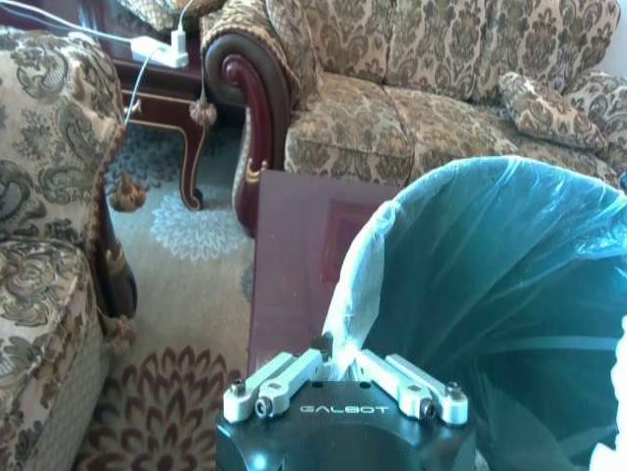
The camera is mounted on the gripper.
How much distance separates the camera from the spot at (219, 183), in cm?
166cm.
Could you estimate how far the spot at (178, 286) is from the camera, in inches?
Close to 49in.
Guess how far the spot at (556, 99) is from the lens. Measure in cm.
The spot at (556, 99) sits about 162cm away.
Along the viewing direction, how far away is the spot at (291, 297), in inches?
It's 24in away.
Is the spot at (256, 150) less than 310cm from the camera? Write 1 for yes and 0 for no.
1
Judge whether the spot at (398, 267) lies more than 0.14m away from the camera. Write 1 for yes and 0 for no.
1
